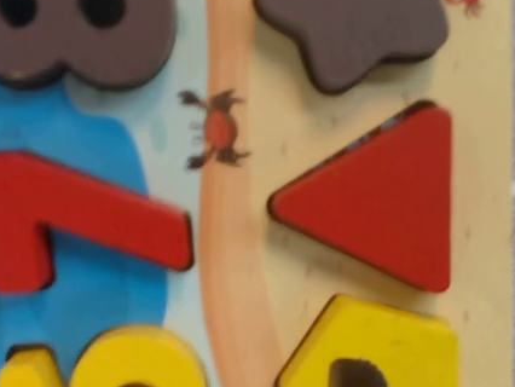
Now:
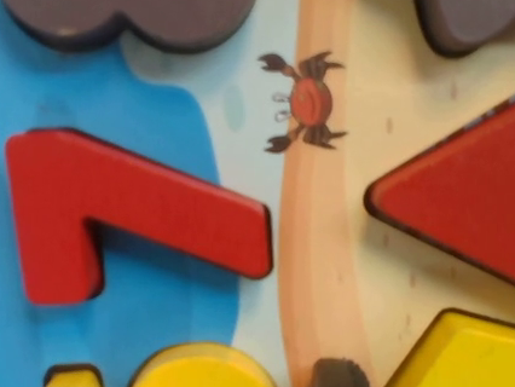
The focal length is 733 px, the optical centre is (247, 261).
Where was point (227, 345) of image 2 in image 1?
[159, 327]
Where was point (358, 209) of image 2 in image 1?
[262, 215]
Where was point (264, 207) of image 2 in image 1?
[185, 213]
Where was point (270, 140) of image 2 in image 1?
[188, 160]
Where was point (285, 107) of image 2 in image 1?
[200, 133]
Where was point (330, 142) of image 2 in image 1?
[237, 161]
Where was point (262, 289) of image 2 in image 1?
[186, 281]
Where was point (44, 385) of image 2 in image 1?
[5, 360]
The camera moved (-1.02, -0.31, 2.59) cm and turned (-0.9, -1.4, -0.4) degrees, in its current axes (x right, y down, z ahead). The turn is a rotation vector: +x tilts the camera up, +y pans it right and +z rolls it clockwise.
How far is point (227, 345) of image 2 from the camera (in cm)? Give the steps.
In image 1: (159, 327)
Lens distortion: small
Without the rotation = (159, 327) rotated by (0.9, 1.4, 0.4) degrees = (177, 315)
Shift in x = 177 - 227 = -50 px
Pixels from centre = 177 - 247 = -70 px
Depth = (focal length * move right - pixels from centre * move ahead) / shift = (733 * (-1.02) - (-70) * 2.59) / (-50) = (-747.66 - (-181.3)) / (-50) = -566.36 / (-50) = 11.3 cm
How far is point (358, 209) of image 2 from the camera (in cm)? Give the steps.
In image 1: (262, 215)
Lens distortion: small
Without the rotation = (262, 215) rotated by (0.9, 1.4, 0.4) degrees = (280, 204)
Shift in x = 280 - 358 = -78 px
Pixels from centre = 280 - 247 = 33 px
Depth = (focal length * move right - pixels from centre * move ahead) / shift = (733 * (-1.02) - 33 * 2.59) / (-78) = (-747.66 - 85.47) / (-78) = -833.13 / (-78) = 10.7 cm
